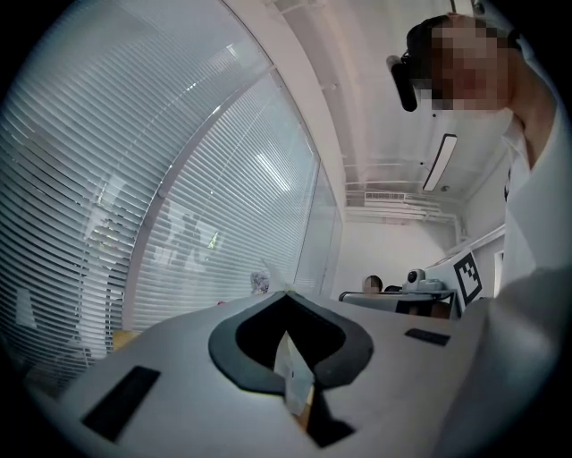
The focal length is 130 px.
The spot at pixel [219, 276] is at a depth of 0.542 meters.
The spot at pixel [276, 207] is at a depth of 0.865 meters.
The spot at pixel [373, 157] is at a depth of 2.240 meters.
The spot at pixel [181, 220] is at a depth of 0.398 meters.
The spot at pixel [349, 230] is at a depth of 3.258 meters.
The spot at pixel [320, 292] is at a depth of 1.930 meters.
